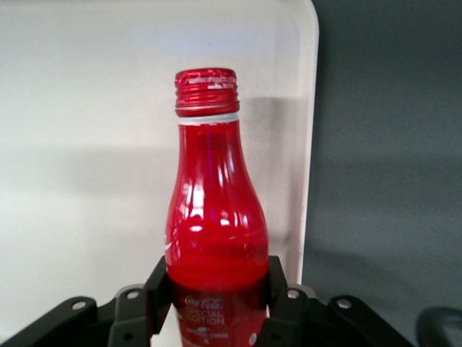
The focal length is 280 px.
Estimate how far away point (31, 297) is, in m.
0.233
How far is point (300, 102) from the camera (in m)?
0.180
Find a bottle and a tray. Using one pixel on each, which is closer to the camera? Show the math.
Bottle: at (215, 230), depth ≈ 11.8 cm
Tray: at (89, 68), depth ≈ 19.9 cm
Compare the depths: 11.8 < 19.9
Answer: bottle
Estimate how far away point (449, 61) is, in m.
0.165
